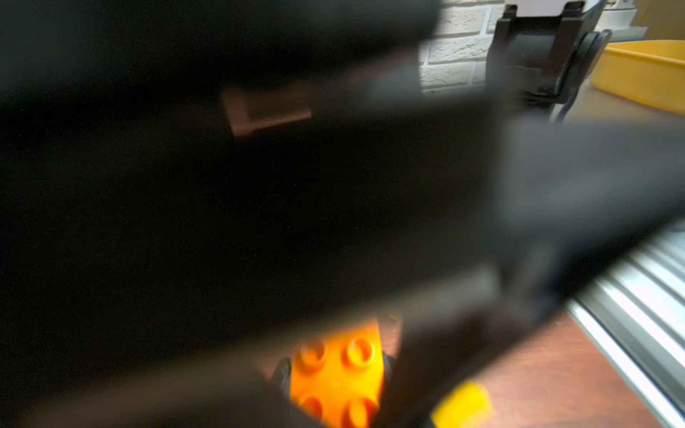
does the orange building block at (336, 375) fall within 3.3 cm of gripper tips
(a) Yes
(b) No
(a)
